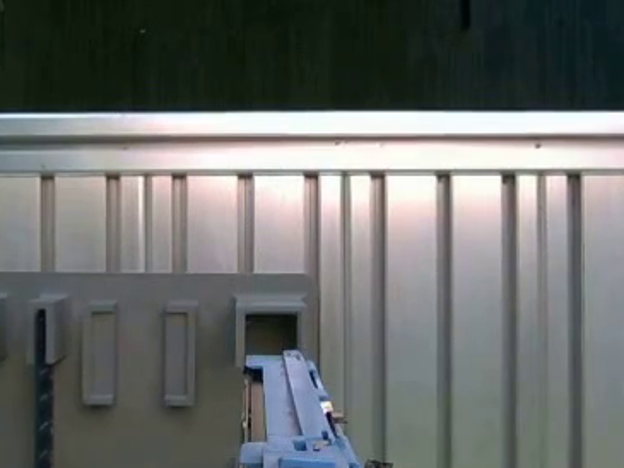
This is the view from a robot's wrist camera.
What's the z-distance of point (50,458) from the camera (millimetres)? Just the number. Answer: 379
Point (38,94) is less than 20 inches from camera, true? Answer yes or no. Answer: no
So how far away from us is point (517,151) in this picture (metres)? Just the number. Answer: 0.418
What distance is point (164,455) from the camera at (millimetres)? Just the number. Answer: 390
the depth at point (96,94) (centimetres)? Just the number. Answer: 118.9
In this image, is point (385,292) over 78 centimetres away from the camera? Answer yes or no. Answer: no
